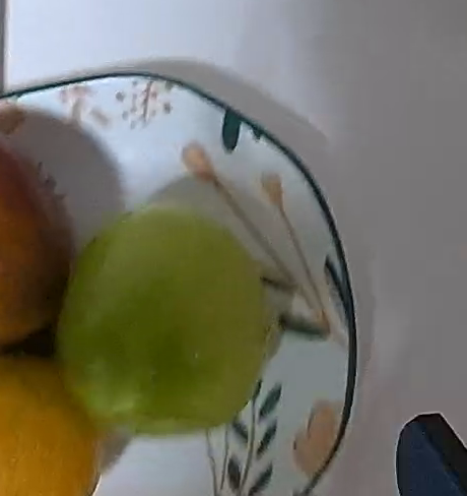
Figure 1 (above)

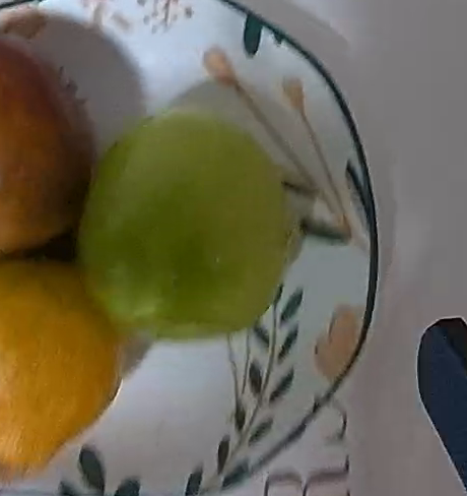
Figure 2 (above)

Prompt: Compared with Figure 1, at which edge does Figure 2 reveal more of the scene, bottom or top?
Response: bottom

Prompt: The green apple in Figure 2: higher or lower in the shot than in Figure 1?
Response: higher

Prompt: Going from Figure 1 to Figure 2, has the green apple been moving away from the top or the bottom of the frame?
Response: the bottom

